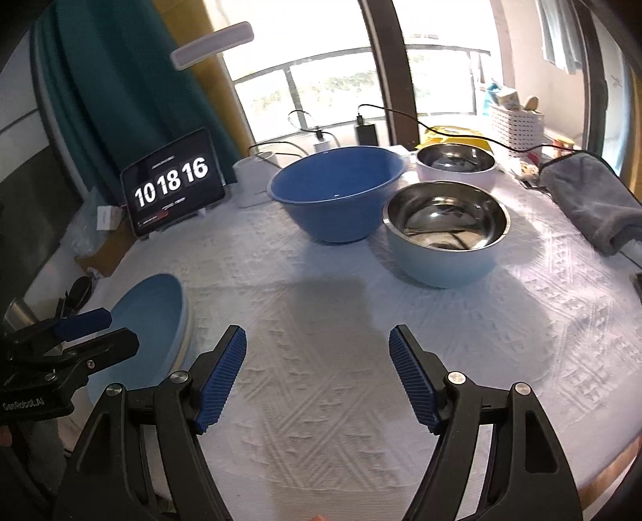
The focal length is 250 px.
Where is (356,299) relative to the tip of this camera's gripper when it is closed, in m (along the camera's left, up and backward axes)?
(-0.036, 0.000, -0.106)

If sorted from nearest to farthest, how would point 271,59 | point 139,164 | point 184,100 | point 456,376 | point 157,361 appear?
point 456,376 → point 157,361 → point 184,100 → point 139,164 → point 271,59

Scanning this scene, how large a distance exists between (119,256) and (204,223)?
0.786 ft

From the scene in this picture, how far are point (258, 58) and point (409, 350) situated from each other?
6.870 feet

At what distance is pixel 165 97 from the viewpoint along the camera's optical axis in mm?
366

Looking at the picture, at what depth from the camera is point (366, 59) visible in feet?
4.472

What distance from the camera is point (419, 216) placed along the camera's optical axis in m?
0.231

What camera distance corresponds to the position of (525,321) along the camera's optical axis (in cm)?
15.7

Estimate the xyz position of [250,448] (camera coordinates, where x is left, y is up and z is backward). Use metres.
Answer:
(0.052, -0.145, -0.147)

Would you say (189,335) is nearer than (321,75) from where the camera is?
Yes

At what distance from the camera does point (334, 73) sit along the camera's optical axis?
4.826ft

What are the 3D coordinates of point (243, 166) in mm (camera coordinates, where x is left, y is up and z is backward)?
(144, 185, -441)

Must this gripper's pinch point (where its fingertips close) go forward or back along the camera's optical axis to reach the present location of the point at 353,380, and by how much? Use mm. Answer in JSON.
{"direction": "forward", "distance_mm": 46}

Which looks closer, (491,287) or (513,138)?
(491,287)

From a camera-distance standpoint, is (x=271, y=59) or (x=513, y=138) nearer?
(x=513, y=138)

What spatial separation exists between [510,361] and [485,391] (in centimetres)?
12.6

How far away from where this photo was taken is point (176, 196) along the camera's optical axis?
457 mm

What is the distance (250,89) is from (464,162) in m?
1.921

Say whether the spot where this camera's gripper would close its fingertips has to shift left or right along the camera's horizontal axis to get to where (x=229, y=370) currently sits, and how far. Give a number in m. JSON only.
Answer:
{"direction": "left", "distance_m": 0.036}

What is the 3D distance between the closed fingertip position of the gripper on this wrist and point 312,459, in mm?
104

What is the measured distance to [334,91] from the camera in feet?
5.206

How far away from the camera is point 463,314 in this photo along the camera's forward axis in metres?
0.188

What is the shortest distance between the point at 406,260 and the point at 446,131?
329 millimetres

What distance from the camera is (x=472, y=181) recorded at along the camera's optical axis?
0.765 ft

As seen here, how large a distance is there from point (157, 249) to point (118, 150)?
1.054 ft

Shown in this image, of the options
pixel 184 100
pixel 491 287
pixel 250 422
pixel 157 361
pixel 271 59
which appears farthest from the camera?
pixel 271 59

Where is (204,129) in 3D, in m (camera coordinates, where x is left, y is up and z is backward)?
(0.243, 0.286, -0.438)
